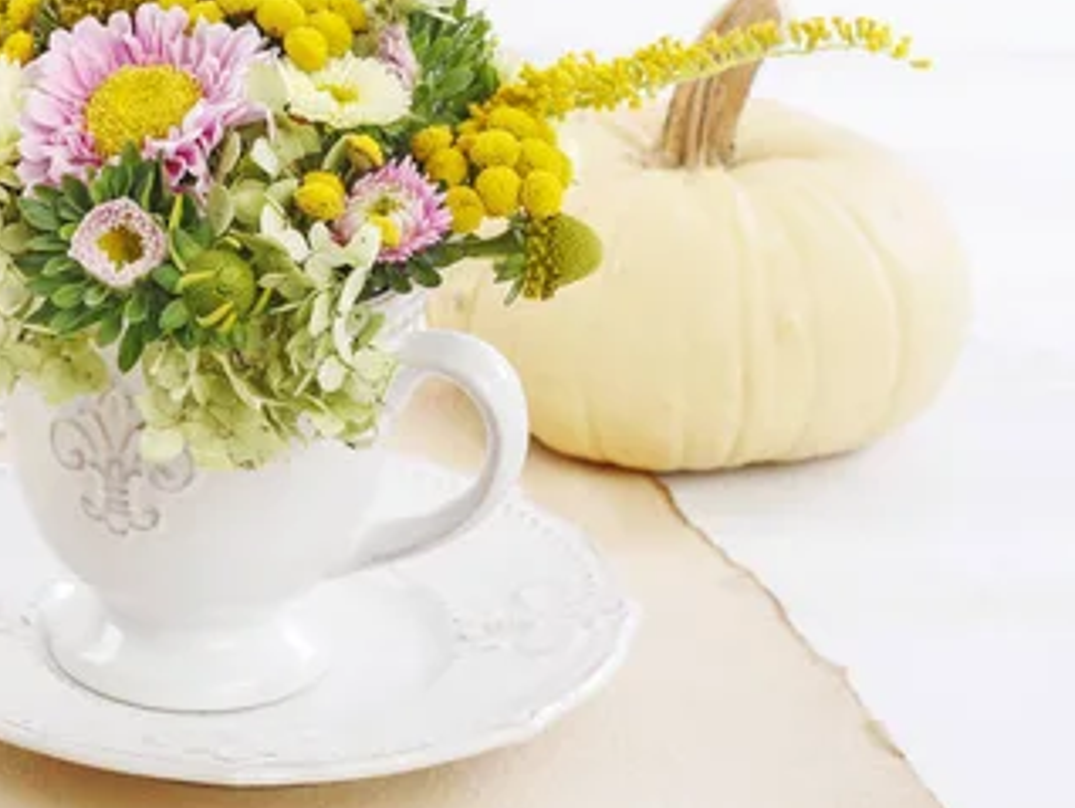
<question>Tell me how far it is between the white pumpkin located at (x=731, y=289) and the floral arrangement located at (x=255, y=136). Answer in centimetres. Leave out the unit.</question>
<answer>25</answer>
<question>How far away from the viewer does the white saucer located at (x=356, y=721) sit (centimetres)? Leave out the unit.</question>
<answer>82</answer>
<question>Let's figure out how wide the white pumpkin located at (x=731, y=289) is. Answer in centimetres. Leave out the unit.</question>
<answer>13</answer>
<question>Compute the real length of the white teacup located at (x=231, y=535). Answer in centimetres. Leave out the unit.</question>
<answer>10</answer>
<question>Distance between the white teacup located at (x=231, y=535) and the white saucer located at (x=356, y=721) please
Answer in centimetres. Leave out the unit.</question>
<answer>5</answer>
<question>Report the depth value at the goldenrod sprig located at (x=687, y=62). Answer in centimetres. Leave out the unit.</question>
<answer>78</answer>
